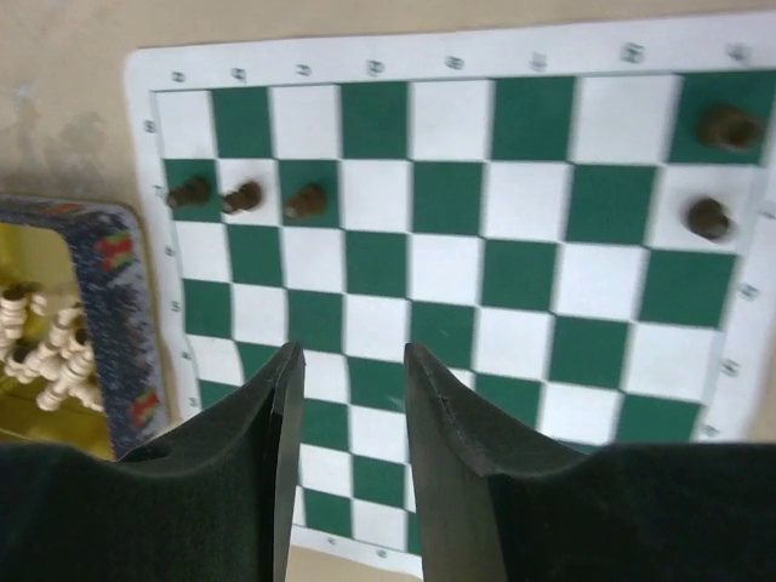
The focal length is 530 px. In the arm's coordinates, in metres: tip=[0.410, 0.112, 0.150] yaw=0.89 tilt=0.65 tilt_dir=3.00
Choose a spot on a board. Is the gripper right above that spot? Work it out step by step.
Board: at (505, 158)
Where the gripper would land: (451, 244)
Gap right in the picture ≈ 0.022 m
Gap up in the picture ≈ 0.044 m
Picture right, in the arm's axes = (cos(yaw), sin(yaw)) = (cos(0.89), sin(0.89)) = (0.629, 0.777)
Picture up, in the arm's axes = (-sin(yaw), cos(yaw)) = (-0.777, 0.629)
Move = gap right × picture right + gap up × picture up = 0.022 × (0.629, 0.777) + 0.044 × (-0.777, 0.629) = (-0.020, 0.045) m
Target = tip + move = (0.410, 0.112) + (-0.020, 0.045) = (0.390, 0.157) m
Length of the move = √((-0.020)² + 0.045²) = 0.049 m
Lined up (within 0.02 m)? 0.049 ≥ 0.02, so no
